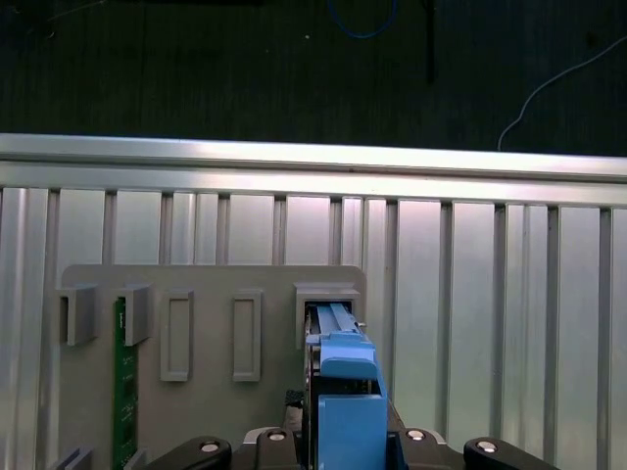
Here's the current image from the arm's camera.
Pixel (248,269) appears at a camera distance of 10.3 inches.
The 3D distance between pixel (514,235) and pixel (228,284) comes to 8.1 inches.
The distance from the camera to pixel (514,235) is 11.0 inches.
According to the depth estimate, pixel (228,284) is 10.3 inches from the camera.
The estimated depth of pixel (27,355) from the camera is 10.4 inches.
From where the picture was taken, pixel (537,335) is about 11.0 inches away.
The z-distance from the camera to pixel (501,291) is 11.0 inches.
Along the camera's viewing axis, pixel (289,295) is 10.4 inches out.
